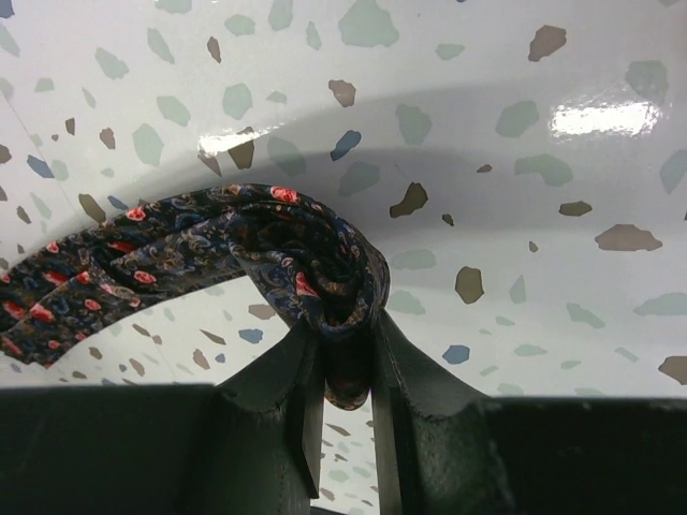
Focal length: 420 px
What is the remaining forward travel for the fingers to reach the paisley necktie @ [311, 263]?
=> About 0.9 centimetres.
With a tolerance of 4 centimetres, is the gripper pointed at the paisley necktie @ [311, 263]? Return a boolean.
=> True
